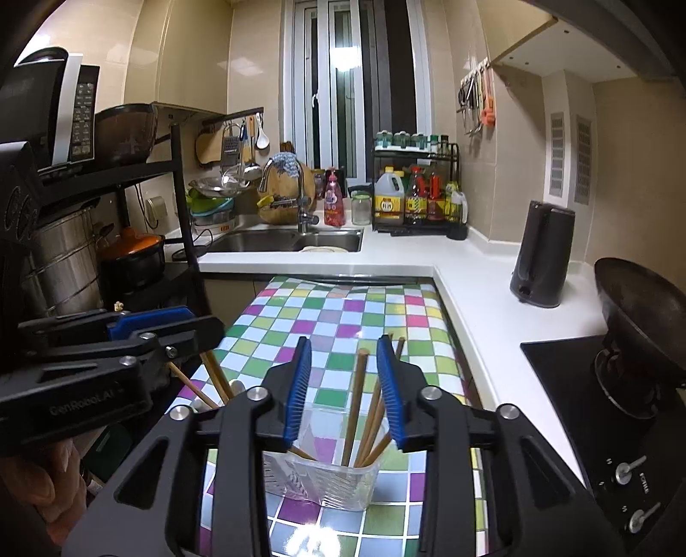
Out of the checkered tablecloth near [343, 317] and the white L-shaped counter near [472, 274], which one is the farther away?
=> white L-shaped counter
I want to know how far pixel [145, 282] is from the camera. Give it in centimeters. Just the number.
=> 66.0
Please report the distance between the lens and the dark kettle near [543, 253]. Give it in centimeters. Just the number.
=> 46.6
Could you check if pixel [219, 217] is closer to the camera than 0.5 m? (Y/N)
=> N.
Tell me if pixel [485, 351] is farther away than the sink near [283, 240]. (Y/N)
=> N.
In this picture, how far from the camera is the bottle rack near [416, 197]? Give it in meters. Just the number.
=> 1.066
